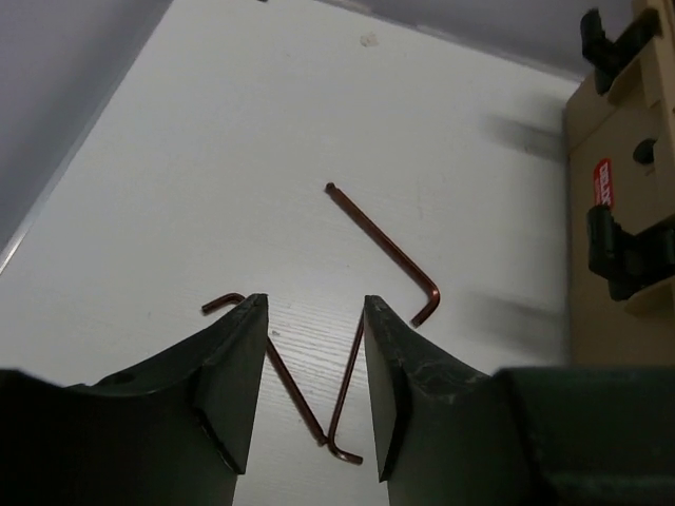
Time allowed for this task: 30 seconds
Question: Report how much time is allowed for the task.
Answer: The time allowed for the task is 30 seconds.

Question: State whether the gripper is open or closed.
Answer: The gripper is open, with a gap between its two fingers.

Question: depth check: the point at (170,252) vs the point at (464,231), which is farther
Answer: the point at (464,231)

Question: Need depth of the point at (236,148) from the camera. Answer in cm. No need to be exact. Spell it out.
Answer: forty-six centimetres

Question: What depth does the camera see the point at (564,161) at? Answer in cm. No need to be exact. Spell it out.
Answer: fifty-five centimetres

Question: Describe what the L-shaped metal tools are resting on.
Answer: The L-shaped metal tools are lying on a white surface.

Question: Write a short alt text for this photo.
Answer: A black two-fingered gripper over three hex keys on a white surface, with a tan case at the right.

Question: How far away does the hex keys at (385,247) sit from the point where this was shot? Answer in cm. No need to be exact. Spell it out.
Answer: forty-four centimetres

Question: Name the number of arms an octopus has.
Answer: Eight arms

